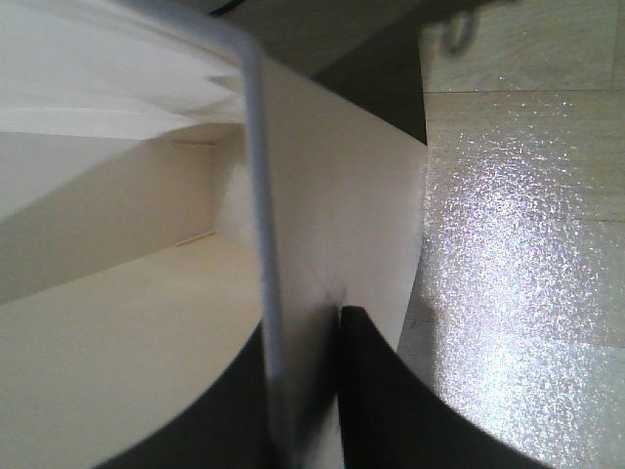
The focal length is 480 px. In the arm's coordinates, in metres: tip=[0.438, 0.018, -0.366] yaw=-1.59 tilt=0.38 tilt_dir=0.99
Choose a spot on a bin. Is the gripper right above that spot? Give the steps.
Bin: pixel (332, 195)
Going straight down, the gripper lands at: (354, 290)
Gap right in the picture ≈ 0.003 m
Gap up in the picture ≈ 0.036 m
Picture right, in the arm's axes = (cos(yaw), sin(yaw)) = (cos(-1.59), sin(-1.59)) = (-0.019, -1.000)
Picture up, in the arm's axes = (-sin(yaw), cos(yaw)) = (1.000, -0.019)
Move = gap right × picture right + gap up × picture up = 0.003 × (-0.019, -1.000) + 0.036 × (1.000, -0.019) = (0.036, -0.004) m
Goal = tip + move = (0.438, 0.018) + (0.036, -0.004) = (0.474, 0.014) m
Distance to move = √(0.036² + (-0.004)²) = 0.036 m
Lined up (within 0.02 m)? 0.036 ≥ 0.02, so no
